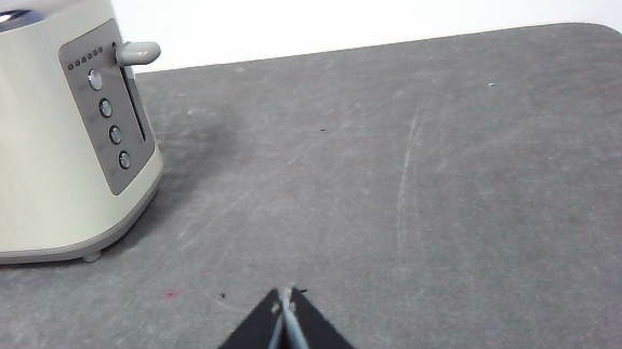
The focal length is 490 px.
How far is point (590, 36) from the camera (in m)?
0.624
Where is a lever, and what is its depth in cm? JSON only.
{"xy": [142, 52], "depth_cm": 35.2}
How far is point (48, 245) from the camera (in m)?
0.348
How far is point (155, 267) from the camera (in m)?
0.353
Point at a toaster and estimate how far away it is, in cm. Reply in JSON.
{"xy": [49, 162], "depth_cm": 31.7}
